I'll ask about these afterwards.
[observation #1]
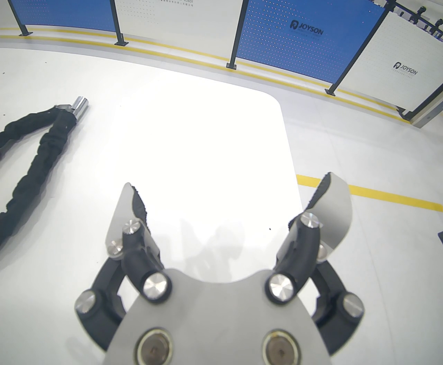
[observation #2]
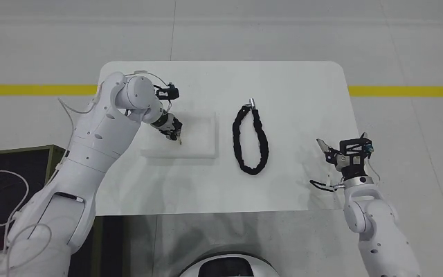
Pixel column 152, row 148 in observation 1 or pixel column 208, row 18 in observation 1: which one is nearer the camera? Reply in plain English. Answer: Weighing pixel column 152, row 148 in observation 1 against pixel column 208, row 18 in observation 1 for camera distance, the nearer is pixel column 152, row 148 in observation 1.
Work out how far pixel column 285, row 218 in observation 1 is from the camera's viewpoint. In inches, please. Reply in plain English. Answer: Along the camera's viewing axis, pixel column 285, row 218 in observation 1 is 9.4in out.
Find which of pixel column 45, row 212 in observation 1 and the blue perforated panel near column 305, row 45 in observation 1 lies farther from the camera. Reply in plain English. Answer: When pixel column 45, row 212 in observation 1 and the blue perforated panel near column 305, row 45 in observation 1 are compared by camera distance, the farther is the blue perforated panel near column 305, row 45 in observation 1.
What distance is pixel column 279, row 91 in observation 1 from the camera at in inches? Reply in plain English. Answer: Pixel column 279, row 91 in observation 1 has a depth from the camera of 79.5in.
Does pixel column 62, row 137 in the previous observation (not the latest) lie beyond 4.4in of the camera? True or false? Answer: true
